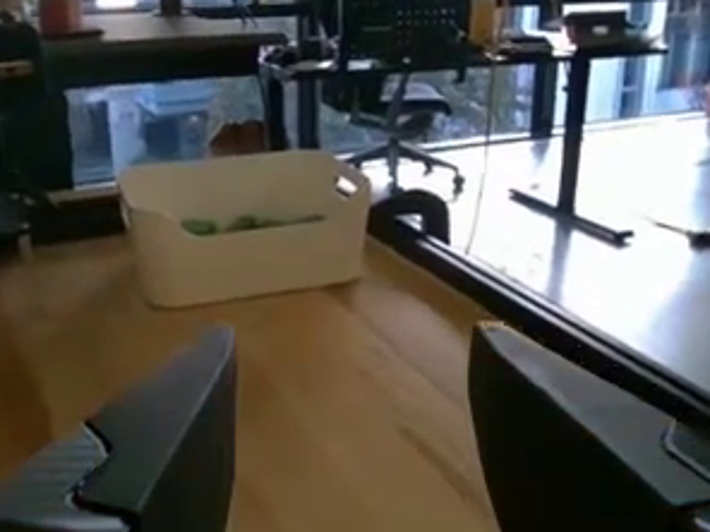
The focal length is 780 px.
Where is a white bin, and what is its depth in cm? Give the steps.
Position in the image: (202, 269)
Edges: (130, 239), (368, 210)
Span in the image = sqrt((368 - 130)^2 + (239 - 210)^2) = 240 px
Real span ≈ 18.8 cm
Depth = focal length * real span / span in the image = 780 * 18.8 / 240 = 61.1 cm
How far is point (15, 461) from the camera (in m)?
0.416
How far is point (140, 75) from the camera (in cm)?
114.2
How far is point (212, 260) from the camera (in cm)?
59.5
